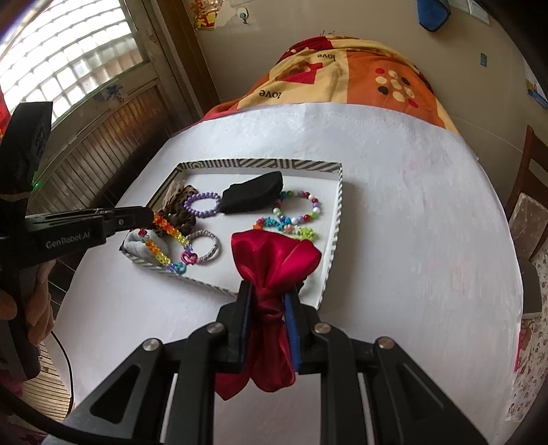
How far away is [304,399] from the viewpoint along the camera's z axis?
0.540ft

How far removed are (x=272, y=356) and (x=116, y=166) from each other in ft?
2.24

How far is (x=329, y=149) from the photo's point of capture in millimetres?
343

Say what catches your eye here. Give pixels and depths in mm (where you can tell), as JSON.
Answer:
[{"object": "red satin bow", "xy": [274, 260], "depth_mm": 113}, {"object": "bright window", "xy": [69, 58]}, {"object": "rainbow bead strand", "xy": [172, 230]}]

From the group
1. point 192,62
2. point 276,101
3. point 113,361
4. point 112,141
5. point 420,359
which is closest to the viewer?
point 420,359

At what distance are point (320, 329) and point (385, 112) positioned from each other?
16.90 inches

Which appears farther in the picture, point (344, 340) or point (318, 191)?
point (318, 191)

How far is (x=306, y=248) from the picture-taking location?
0.364 ft

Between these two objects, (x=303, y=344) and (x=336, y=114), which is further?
(x=336, y=114)

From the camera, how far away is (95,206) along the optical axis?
0.47m

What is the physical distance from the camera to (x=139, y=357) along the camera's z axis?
57mm

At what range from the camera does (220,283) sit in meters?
0.27

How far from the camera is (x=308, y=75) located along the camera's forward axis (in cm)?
39.6

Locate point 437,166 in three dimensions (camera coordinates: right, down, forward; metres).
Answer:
(0.317, -0.123, 0.271)

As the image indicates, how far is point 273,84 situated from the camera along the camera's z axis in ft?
1.39

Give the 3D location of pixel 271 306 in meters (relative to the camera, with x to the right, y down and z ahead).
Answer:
(0.003, 0.038, 0.104)

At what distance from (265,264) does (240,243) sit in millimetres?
19

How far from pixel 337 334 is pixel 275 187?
23.9 centimetres
